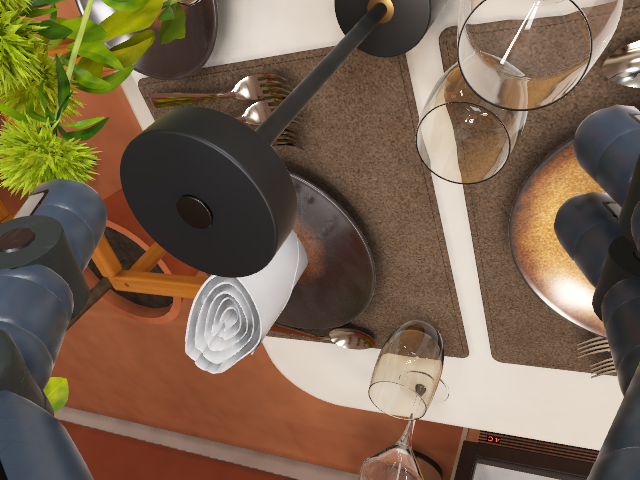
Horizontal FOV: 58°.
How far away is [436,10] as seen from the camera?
1.440 ft

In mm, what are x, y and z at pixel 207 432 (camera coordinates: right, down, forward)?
(-601, 1029, 3068)

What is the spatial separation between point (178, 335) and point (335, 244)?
78.61 inches

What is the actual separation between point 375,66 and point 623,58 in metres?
0.206

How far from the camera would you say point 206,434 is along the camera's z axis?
3090 mm

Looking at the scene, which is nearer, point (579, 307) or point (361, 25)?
point (361, 25)

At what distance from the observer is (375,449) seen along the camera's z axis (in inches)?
97.98

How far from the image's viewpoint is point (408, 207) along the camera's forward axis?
0.627m

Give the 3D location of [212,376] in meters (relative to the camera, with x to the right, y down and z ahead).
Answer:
(-0.497, 0.631, 2.653)

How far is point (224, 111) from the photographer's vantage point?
2.110 ft

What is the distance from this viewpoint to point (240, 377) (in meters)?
2.556

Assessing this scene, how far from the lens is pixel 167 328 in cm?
253.7

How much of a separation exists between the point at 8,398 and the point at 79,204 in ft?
0.156

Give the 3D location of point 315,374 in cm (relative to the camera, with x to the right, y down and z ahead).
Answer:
(-0.7, 21.4, 91.3)

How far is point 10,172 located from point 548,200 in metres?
0.456

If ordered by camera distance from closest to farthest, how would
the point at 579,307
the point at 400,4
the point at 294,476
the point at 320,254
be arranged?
the point at 400,4, the point at 579,307, the point at 320,254, the point at 294,476

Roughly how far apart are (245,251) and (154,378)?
9.365 feet

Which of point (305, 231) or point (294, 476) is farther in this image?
point (294, 476)

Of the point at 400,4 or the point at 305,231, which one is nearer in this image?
the point at 400,4

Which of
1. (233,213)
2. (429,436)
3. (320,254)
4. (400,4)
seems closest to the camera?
(233,213)

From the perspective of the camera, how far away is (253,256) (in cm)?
25.8

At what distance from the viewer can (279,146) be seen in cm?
64.4

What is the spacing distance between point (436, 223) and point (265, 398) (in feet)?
6.978
